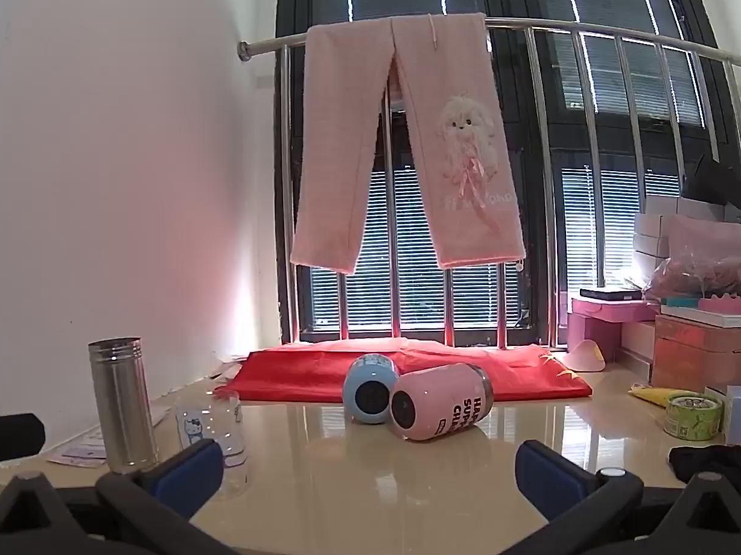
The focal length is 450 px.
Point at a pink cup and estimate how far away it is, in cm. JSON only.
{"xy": [437, 401], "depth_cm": 50.4}
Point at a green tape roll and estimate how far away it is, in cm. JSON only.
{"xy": [693, 417], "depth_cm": 42.7}
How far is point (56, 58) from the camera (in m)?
0.433
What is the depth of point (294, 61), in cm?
106.7
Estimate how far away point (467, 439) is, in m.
0.521
